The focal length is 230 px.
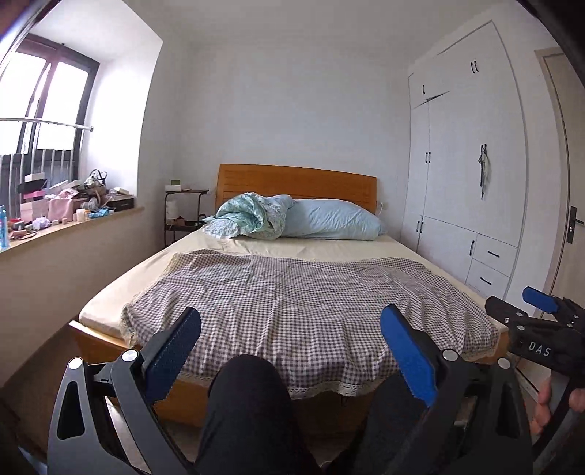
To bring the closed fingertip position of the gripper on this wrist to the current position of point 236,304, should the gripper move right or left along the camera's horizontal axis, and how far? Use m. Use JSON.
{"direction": "left", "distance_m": 0.169}

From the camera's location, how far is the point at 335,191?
230.3cm

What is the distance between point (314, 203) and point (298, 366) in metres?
1.531

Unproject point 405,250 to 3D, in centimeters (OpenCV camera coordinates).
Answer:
(86.7, 4.0, 153.3)

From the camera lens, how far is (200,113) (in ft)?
6.903

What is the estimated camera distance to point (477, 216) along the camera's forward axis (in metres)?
1.246

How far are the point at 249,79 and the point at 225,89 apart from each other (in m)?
0.307

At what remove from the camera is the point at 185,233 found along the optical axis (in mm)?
2172

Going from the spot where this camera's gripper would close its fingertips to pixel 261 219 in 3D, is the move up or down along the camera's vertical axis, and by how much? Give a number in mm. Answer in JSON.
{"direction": "up", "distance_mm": 207}

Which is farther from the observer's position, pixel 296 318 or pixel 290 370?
pixel 296 318

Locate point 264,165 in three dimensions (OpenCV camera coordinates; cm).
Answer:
(-25.8, -83.8, 225.8)

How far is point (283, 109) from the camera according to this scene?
2.142m

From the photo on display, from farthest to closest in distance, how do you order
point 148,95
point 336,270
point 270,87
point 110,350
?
point 270,87 > point 148,95 > point 336,270 > point 110,350

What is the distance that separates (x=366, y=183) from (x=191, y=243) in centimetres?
188.2

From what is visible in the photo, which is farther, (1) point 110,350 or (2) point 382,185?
(2) point 382,185

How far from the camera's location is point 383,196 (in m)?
2.411

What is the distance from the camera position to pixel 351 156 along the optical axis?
2.296 m

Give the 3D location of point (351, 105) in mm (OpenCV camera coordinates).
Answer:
(701, -1592, 2135)

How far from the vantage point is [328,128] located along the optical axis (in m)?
2.210

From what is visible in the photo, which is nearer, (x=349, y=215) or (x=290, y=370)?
(x=290, y=370)

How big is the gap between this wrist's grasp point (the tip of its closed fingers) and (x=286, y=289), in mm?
737

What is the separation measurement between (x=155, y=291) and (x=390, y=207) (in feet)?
8.187

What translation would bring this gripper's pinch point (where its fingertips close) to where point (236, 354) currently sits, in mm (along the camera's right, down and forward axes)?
(-128, 228, 357)

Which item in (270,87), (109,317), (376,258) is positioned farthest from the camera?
(270,87)

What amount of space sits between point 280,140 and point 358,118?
3.046 ft

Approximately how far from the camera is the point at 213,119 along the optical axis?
213.6 centimetres

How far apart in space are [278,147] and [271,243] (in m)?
1.270
